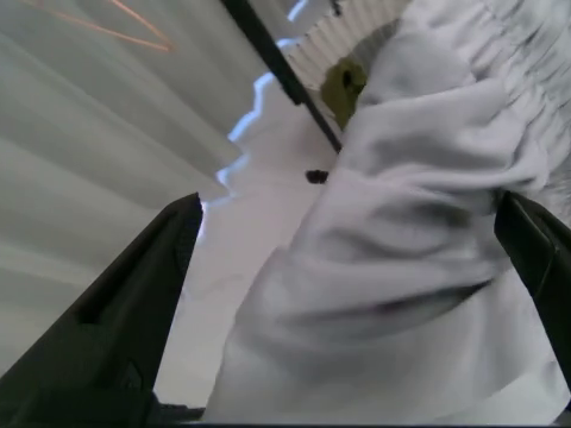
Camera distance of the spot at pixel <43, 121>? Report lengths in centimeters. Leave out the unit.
106.5
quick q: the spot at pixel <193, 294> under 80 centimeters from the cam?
no
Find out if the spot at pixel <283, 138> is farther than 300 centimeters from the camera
no
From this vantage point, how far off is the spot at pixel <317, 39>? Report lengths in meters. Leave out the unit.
1.029
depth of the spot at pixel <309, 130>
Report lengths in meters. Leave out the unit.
1.497
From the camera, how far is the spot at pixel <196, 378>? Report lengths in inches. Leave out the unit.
51.2
